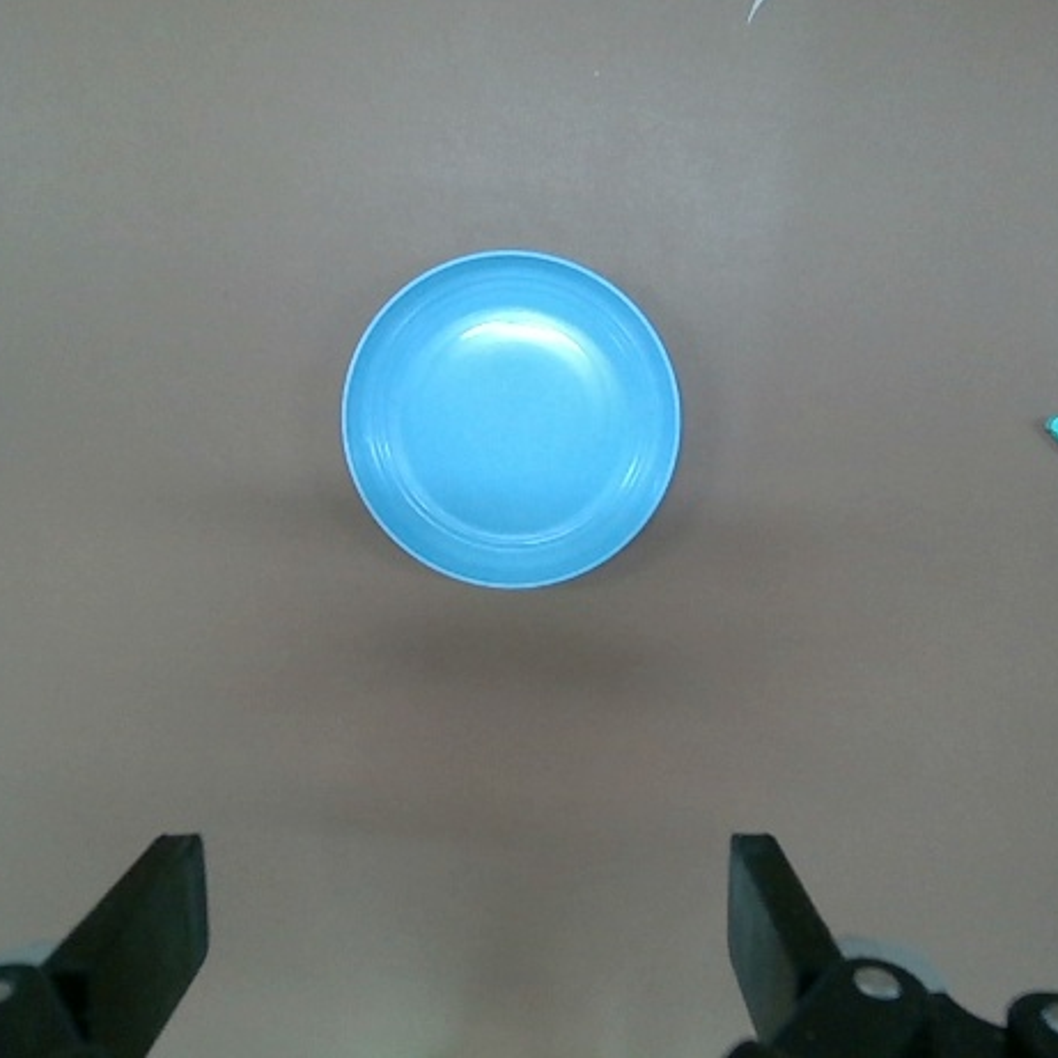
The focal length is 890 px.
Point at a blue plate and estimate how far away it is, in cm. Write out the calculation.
Position in the image: (510, 386)
Opposite edges: (510, 251), (510, 586)
Size in pixels = 586 − 251 = 335 px
True size ≈ 19.6 cm
Distance = focal length × true size / size in pixels = 890 × 19.6 / 335 = 52.1 cm
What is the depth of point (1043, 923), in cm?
60.0
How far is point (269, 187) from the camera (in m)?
0.52
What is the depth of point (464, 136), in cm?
51.0
